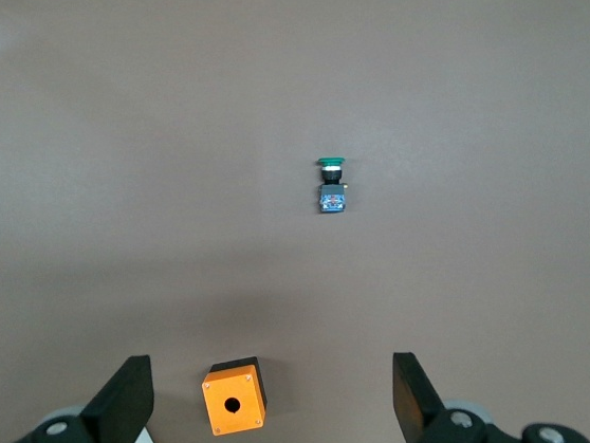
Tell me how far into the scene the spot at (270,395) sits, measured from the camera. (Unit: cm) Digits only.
63.8
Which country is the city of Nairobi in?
Kenya
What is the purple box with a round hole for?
There's no purple box; the one with a round hole is orange
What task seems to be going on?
The open gripper seems to be about to pick up one of the parts on the plain surface.
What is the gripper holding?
Nothing, it's empty
